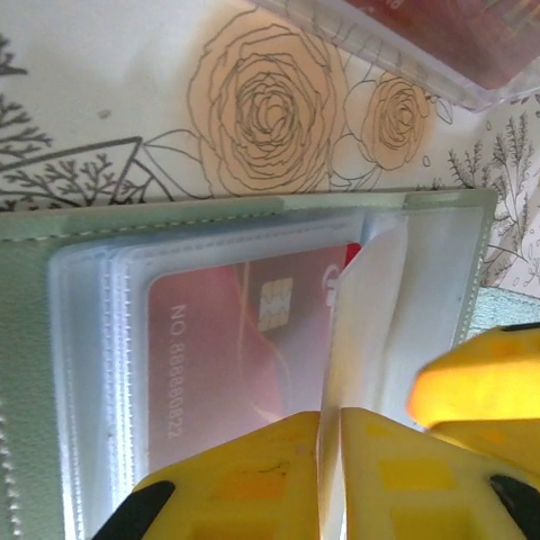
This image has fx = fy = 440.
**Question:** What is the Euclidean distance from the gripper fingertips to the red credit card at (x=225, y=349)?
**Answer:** roughly 3.0 centimetres

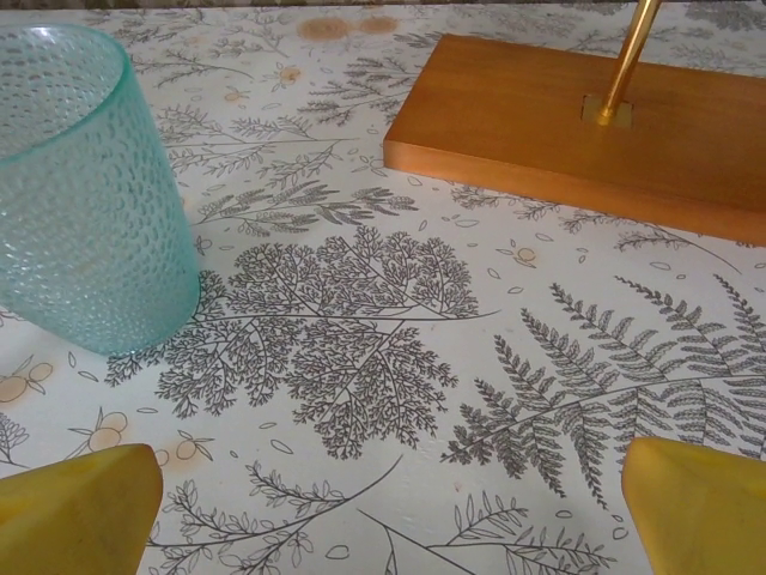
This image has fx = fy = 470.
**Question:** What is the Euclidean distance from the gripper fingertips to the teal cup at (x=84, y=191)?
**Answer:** roughly 10.3 centimetres

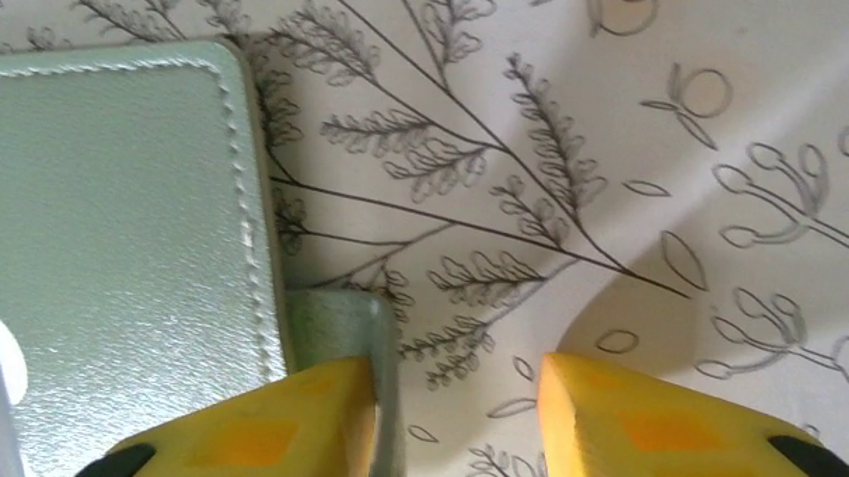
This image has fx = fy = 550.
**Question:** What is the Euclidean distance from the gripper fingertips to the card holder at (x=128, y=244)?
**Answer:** roughly 6.2 centimetres

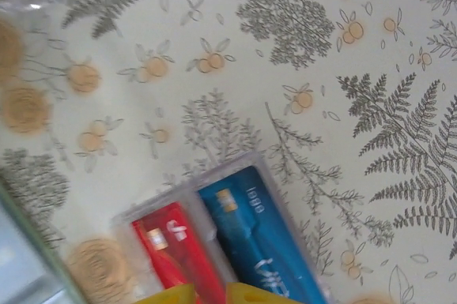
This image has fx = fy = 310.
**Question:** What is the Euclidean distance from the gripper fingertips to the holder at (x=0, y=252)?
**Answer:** roughly 13.8 centimetres

